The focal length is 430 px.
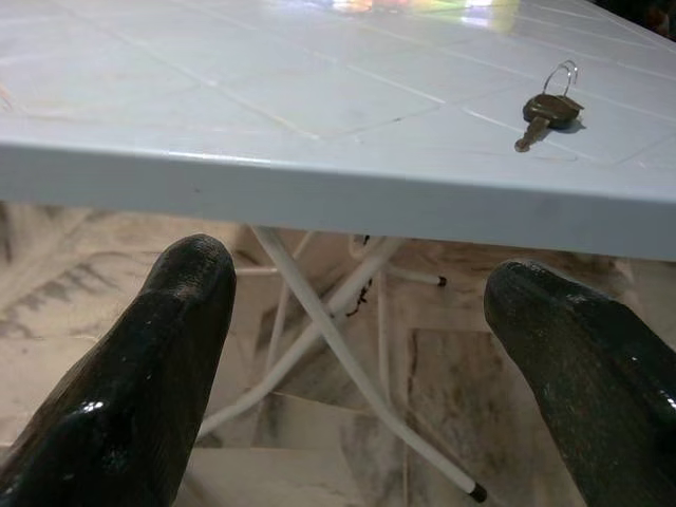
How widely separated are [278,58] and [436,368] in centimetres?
77.5

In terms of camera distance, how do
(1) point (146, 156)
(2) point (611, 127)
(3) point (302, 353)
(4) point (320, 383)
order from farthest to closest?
(4) point (320, 383), (3) point (302, 353), (2) point (611, 127), (1) point (146, 156)

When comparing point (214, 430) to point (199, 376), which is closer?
point (199, 376)

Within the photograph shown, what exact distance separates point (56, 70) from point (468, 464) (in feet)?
2.917

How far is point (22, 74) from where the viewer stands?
314 millimetres

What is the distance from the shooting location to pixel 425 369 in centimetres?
95.6

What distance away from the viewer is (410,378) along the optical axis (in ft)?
3.090

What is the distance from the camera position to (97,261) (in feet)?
3.781

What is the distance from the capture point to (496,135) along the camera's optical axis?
275 mm

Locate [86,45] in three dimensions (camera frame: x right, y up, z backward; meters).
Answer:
(-0.220, 0.181, -0.371)

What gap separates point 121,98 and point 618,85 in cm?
40.7

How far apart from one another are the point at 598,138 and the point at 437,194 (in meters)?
0.136

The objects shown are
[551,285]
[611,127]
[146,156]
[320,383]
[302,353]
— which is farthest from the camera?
[320,383]

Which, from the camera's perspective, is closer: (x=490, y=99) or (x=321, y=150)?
(x=321, y=150)

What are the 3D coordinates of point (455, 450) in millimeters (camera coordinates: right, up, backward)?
(230, -392, -854)

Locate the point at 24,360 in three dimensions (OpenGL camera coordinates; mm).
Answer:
(-681, -230, -925)

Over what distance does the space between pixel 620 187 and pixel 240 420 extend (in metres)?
0.818

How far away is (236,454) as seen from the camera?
836 mm

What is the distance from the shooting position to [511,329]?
94 mm

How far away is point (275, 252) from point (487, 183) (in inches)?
12.42

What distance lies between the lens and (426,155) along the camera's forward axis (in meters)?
0.249

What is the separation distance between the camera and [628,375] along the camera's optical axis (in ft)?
0.201

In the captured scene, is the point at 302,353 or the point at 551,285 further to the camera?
the point at 302,353
